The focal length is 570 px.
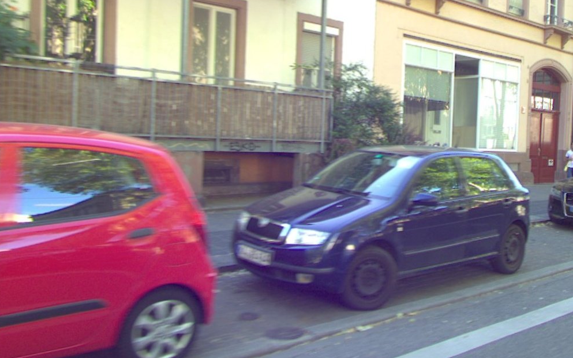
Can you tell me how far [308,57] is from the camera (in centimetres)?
1266

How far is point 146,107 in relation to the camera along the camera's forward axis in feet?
29.0

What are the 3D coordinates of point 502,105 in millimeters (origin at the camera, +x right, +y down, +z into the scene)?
(6734, -2204, 17394)

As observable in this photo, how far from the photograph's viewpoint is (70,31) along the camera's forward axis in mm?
8330

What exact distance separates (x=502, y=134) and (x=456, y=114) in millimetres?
1616

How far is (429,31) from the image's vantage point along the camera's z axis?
1489 centimetres

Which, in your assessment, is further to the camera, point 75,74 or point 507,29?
point 507,29

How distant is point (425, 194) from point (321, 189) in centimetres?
136

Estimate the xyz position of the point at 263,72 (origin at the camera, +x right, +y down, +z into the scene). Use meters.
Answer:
(-0.46, -2.13, 11.84)

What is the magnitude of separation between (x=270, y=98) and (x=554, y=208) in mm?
5478

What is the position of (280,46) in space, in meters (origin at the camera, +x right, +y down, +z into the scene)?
(-0.13, -2.70, 12.04)

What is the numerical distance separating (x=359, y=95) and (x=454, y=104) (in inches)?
148

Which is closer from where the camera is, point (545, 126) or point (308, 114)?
point (308, 114)

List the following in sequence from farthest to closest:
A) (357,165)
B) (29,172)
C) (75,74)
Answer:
(75,74) → (357,165) → (29,172)

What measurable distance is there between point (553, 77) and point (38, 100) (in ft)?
58.4

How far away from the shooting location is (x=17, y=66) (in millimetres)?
7712

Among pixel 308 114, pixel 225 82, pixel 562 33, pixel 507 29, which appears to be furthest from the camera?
pixel 562 33

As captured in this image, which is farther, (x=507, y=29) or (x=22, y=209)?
(x=507, y=29)

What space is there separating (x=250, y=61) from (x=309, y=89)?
1351 millimetres

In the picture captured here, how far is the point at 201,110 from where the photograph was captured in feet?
30.8

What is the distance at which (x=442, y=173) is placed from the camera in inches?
254

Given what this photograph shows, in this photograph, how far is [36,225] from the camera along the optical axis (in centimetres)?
339

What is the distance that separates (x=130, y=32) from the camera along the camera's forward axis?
1010cm
